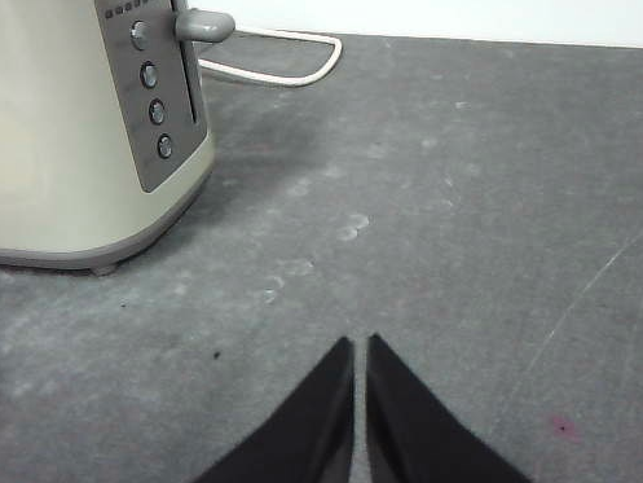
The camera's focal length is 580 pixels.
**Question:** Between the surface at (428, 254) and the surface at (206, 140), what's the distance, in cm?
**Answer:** 16.6 cm

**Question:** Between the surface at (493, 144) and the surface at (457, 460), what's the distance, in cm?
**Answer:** 41.6 cm

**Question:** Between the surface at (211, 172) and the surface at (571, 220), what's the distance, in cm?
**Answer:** 25.7 cm

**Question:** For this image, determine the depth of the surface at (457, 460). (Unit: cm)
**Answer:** 7.5 cm

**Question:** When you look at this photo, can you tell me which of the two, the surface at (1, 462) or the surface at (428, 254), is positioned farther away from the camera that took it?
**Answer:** the surface at (428, 254)

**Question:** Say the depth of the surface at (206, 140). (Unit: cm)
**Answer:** 39.2 cm

